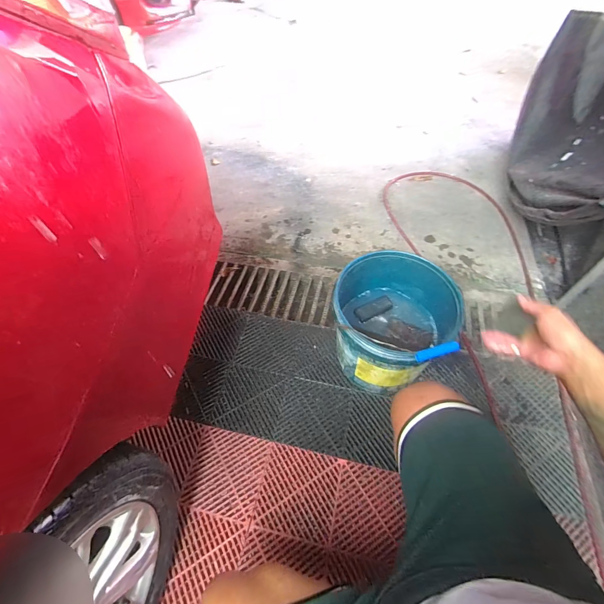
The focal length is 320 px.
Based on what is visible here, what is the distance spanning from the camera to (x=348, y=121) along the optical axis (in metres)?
2.033

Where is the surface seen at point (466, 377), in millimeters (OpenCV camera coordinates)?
(521, 238, 1029)

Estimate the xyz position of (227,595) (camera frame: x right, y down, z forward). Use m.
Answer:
(-0.123, 0.488, 0.539)

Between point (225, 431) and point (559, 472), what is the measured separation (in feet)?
3.047

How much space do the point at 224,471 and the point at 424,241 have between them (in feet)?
3.681

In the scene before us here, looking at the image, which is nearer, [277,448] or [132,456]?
[132,456]

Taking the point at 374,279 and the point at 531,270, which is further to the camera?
the point at 531,270

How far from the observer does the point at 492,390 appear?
0.996 meters

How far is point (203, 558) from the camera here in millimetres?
791

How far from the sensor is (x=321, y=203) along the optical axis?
1.504 meters

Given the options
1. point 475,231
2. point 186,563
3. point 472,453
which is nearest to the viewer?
point 472,453

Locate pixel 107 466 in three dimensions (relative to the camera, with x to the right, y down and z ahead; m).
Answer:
(-0.298, 0.253, 0.497)

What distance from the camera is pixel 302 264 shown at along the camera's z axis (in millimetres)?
1336

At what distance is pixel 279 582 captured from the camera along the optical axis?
55.1cm

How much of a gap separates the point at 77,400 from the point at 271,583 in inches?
17.95

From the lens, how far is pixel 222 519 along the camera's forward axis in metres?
0.829

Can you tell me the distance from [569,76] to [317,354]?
4.486 ft

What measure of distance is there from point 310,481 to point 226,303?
0.669 metres

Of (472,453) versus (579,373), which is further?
(472,453)

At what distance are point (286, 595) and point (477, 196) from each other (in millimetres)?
1580

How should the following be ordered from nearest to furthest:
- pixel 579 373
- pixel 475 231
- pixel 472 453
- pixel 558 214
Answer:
pixel 579 373 < pixel 472 453 < pixel 558 214 < pixel 475 231

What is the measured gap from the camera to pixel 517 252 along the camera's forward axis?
1.327m

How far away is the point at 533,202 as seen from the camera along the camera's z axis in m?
1.209
